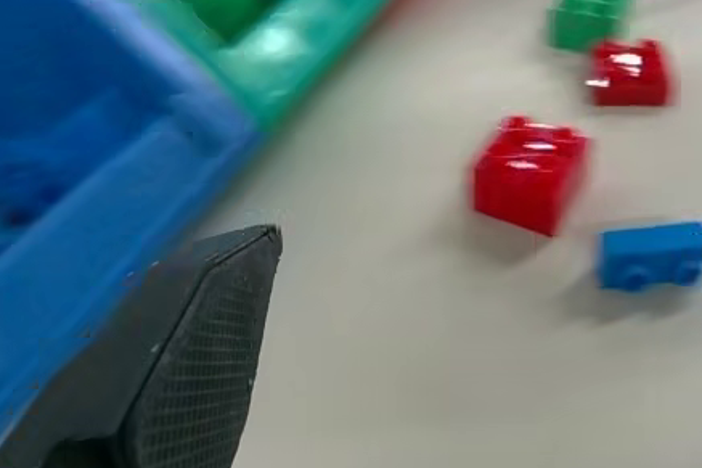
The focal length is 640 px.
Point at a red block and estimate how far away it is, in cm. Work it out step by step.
Pixel: (530, 169)
Endpoints: (479, 154), (579, 189)
Apparent size = √((579 − 479)² + (189 − 154)²) = 106 px
Real size ≈ 3.6 cm
Depth = focal length × real size ÷ apparent size = 640 × 3.6 ÷ 106 = 21.7 cm
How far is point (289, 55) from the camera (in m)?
0.231
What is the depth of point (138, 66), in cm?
18.8
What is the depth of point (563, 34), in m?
0.286
